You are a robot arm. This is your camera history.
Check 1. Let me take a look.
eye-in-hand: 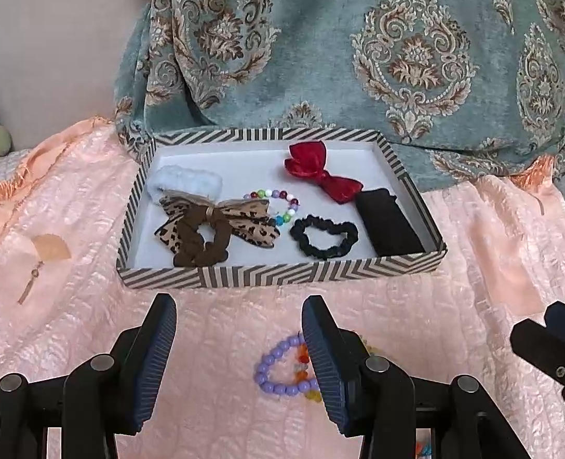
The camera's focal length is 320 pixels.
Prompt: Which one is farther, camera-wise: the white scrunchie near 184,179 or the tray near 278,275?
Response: The white scrunchie.

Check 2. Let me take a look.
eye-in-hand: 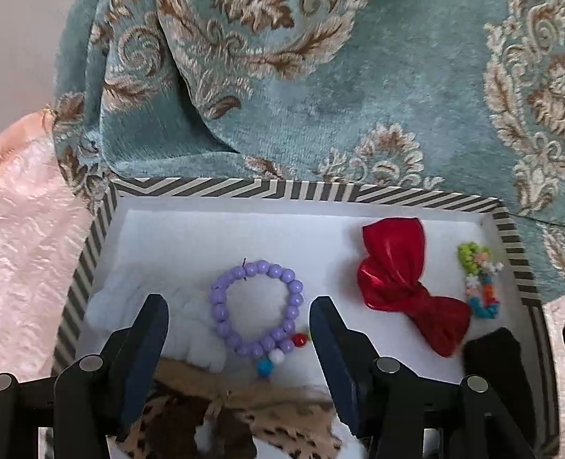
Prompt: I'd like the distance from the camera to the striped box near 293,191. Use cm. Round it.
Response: 23 cm.

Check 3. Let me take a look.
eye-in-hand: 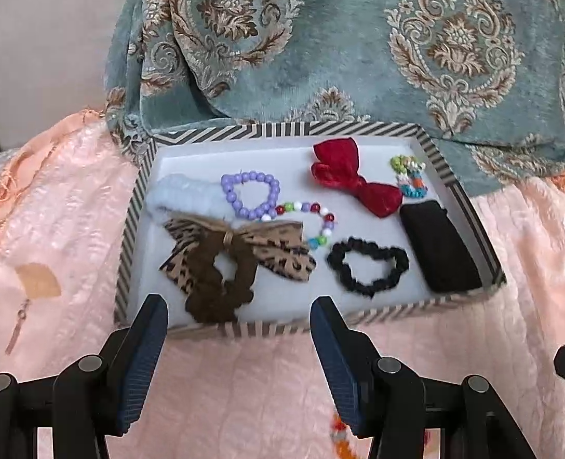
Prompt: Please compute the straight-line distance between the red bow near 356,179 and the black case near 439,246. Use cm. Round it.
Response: 11 cm.

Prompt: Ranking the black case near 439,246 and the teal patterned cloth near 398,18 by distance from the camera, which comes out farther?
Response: The teal patterned cloth.

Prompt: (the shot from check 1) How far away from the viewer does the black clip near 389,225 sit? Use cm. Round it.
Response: 33 cm.

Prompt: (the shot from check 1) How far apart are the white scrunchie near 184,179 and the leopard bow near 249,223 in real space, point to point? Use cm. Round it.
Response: 9 cm.

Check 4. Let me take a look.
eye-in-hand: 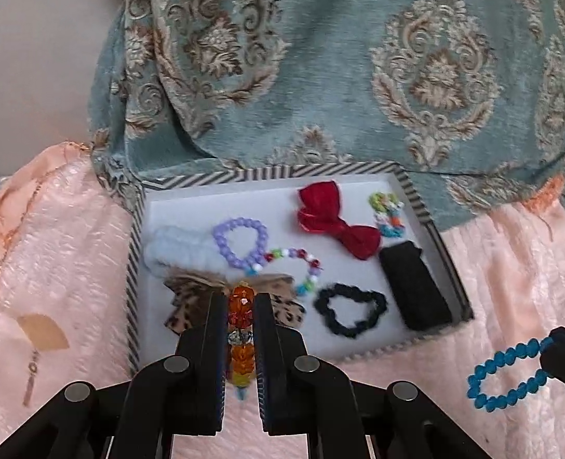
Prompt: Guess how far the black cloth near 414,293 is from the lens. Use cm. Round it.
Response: 30 cm.

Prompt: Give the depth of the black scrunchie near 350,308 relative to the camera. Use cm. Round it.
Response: 31 cm.

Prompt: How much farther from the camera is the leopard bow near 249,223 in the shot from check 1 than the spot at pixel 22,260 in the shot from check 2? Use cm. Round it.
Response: 14 cm.

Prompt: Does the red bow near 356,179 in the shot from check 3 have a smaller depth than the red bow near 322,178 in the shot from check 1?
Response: Yes.

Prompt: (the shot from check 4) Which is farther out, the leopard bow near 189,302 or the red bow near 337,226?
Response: The red bow.

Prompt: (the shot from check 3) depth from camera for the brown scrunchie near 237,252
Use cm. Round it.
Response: 26 cm.

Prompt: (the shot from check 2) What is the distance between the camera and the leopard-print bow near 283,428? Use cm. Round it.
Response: 14 cm.

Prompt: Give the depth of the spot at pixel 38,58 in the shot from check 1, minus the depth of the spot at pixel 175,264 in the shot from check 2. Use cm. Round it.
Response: 21 cm.

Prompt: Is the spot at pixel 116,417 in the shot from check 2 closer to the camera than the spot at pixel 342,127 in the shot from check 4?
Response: Yes.

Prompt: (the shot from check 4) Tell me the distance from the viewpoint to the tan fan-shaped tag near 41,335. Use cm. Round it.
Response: 25 cm.

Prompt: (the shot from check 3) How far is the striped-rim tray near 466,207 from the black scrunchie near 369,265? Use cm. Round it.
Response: 13 cm.

